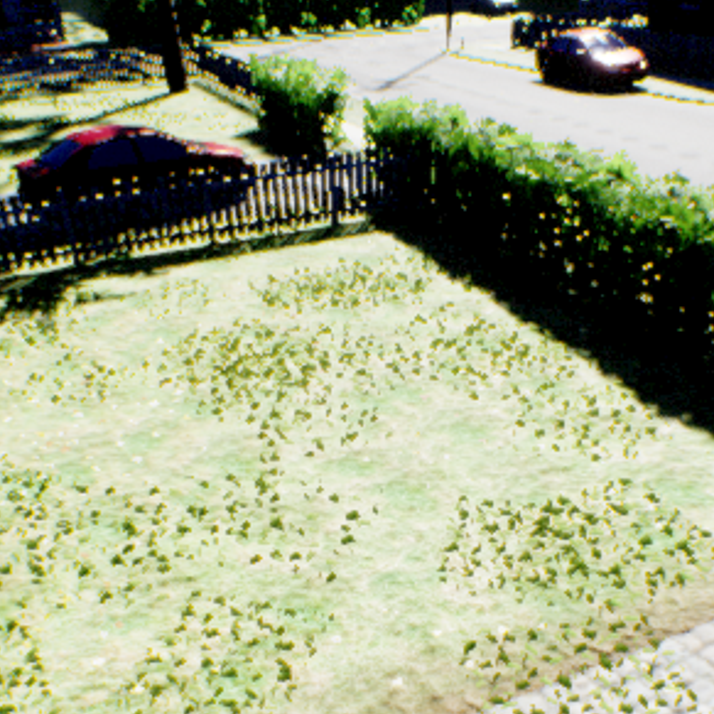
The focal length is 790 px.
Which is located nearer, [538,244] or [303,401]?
[303,401]

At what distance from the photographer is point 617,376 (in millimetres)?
10012

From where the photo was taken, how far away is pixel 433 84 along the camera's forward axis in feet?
109

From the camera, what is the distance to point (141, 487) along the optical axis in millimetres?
8283

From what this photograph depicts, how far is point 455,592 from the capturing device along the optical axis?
650 cm

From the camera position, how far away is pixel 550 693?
5.43 meters

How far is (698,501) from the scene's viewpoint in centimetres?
750

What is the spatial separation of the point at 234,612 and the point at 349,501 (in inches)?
73.2

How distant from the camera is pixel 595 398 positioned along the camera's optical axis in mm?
9432

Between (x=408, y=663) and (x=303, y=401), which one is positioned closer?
(x=408, y=663)

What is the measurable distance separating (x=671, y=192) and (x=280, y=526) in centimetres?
750

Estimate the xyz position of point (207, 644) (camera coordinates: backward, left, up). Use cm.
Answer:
(-611, 122, -235)

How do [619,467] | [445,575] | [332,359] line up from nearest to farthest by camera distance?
[445,575] < [619,467] < [332,359]

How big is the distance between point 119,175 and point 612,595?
13803 mm

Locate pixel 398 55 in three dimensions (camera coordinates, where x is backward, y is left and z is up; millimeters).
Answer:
(-42293, -2171, 14332)

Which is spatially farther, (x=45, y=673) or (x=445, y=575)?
(x=445, y=575)

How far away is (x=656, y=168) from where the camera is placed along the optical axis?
19667 mm

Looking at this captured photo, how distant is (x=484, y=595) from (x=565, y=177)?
8328mm

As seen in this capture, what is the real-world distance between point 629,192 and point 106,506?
7937 mm

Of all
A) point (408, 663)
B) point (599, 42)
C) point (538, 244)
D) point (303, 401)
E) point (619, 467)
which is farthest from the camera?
point (599, 42)

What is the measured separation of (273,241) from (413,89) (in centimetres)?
1863

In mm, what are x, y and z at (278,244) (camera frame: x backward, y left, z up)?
(-15670, 1462, 1983)

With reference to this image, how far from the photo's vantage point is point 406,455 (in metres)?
8.58
